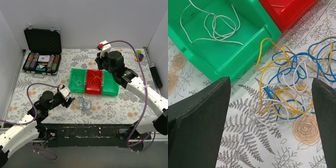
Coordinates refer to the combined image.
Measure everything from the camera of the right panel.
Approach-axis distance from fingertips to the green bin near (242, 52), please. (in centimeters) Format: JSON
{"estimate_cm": 10.5}
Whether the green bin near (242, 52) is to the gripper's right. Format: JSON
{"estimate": false}
